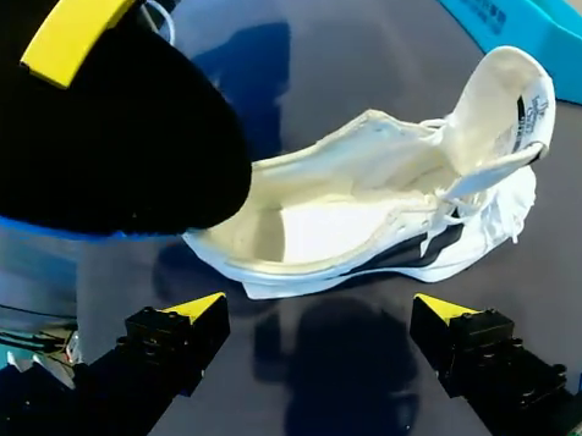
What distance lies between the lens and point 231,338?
0.210 metres

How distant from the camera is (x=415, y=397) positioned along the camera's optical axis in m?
0.164

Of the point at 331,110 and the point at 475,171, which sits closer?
the point at 475,171

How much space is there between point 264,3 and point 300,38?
0.645ft

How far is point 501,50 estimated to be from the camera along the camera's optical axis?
0.216 ft

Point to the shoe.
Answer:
[390, 210]

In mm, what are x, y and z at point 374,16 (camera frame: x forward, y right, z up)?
(325, 133, 347)

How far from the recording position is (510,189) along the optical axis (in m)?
0.123

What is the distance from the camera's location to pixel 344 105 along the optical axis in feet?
0.875

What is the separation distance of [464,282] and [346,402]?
0.486ft

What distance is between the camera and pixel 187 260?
24.0 cm

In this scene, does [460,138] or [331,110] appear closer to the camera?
[460,138]

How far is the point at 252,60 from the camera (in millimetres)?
322

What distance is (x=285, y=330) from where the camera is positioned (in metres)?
0.205

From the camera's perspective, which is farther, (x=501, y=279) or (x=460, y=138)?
(x=501, y=279)

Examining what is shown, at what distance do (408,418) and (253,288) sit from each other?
18.2 centimetres

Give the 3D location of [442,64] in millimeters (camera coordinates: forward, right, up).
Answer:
(268, 207, 217)

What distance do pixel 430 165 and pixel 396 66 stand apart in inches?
8.25
